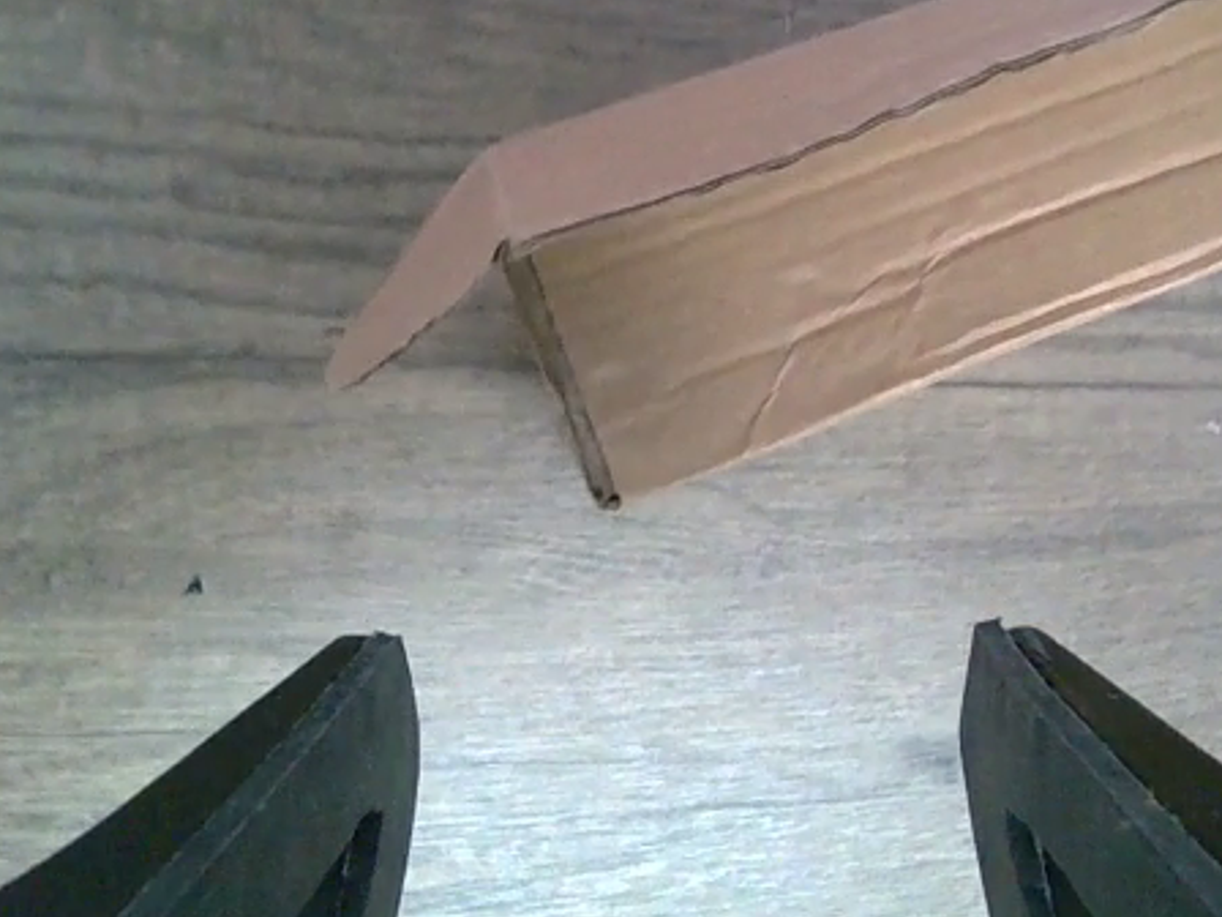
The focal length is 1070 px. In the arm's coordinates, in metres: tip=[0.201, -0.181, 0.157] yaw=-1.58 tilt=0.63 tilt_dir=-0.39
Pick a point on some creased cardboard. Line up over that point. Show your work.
Creased cardboard: pixel (1130, 64)
Spot straight below the gripper: (520, 555)
Error right in the image ≈ 0.073 m
Error up in the image ≈ 0.076 m
Image right, in the arm's axes = (cos(yaw), sin(yaw)) = (cos(-1.58), sin(-1.58)) = (-0.009, -1.000)
Image up, in the arm's axes = (-sin(yaw), cos(yaw)) = (1.000, -0.009)
Move = error right × image right + error up × image up = 0.073 × (-0.009, -1.000) + 0.076 × (1.000, -0.009) = (0.075, -0.074) m
Target = tip + move = (0.201, -0.181) + (0.075, -0.074) = (0.276, -0.255) m
Length of the move = √(0.075² + (-0.074)²) = 0.105 m
Lined up to begin with (within 0.02 m)? 0.105 ≥ 0.02, so no
